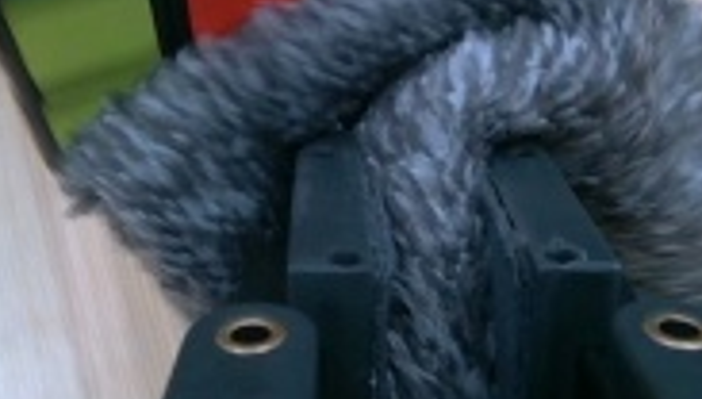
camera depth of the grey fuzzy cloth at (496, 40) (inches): 3.6
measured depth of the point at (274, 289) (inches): 3.3
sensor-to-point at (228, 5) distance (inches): 3.5
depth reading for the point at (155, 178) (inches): 3.6
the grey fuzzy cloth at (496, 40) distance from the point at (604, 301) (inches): 1.3
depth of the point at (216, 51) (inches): 3.6
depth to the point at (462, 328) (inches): 3.3
